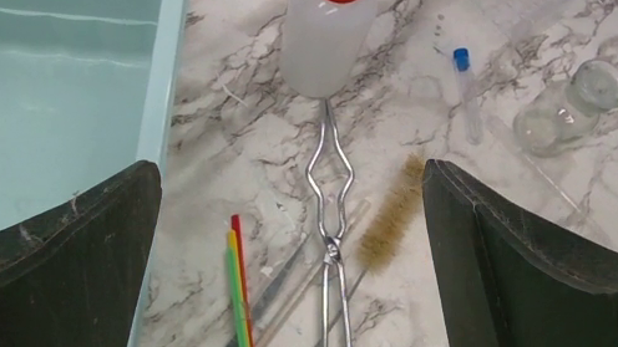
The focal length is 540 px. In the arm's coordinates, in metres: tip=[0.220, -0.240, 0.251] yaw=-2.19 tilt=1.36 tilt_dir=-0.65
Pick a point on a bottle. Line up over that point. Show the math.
Bottle: at (325, 24)
Spot straight below the gripper: (251, 297)
Gap right in the image ≈ 0.034 m
Gap up in the image ≈ 0.152 m
Image right, in the arm's axes = (cos(yaw), sin(yaw)) = (cos(-2.19), sin(-2.19)) = (-0.580, -0.814)
Image up, in the arm's axes = (-sin(yaw), cos(yaw)) = (0.814, -0.580)
Move = gap right × image right + gap up × image up = 0.034 × (-0.580, -0.814) + 0.152 × (0.814, -0.580) = (0.104, -0.116) m
Target = tip + move = (0.220, -0.240) + (0.104, -0.116) = (0.324, -0.356) m
Length of the move = √(0.104² + (-0.116)²) = 0.156 m
Lined up to begin with (within 0.02 m)? 0.156 ≥ 0.02, so no
